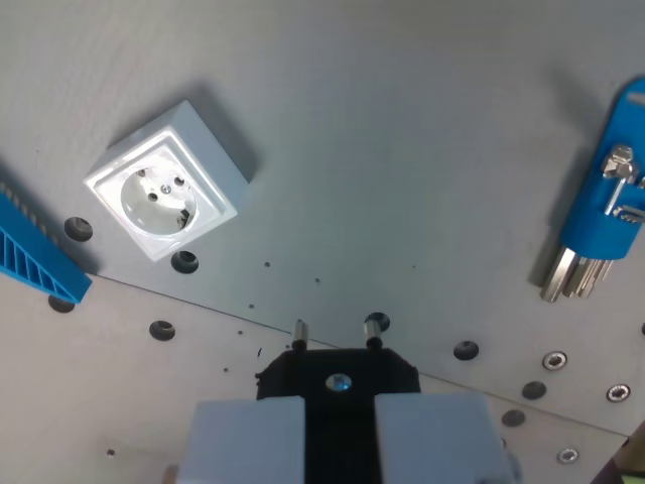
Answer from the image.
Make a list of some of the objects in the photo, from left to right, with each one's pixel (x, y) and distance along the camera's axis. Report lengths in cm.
- blue plastic holder: [27, 256], 37.2 cm
- white power socket: [169, 183], 35.0 cm
- blue plastic holder: [592, 233], 38.0 cm
- blue hex key set: [607, 215], 37.3 cm

